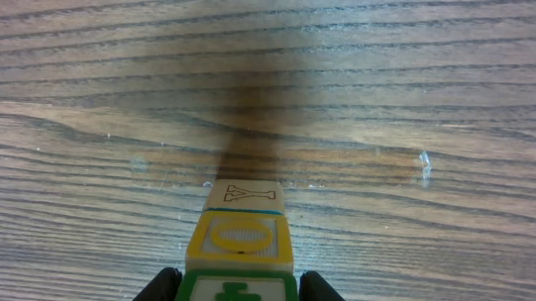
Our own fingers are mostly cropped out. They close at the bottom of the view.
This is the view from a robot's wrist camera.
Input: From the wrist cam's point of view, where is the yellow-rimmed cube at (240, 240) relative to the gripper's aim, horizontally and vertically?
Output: Left by 0.3 cm, up by 1.4 cm
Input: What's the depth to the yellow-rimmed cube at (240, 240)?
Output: 9.3 cm
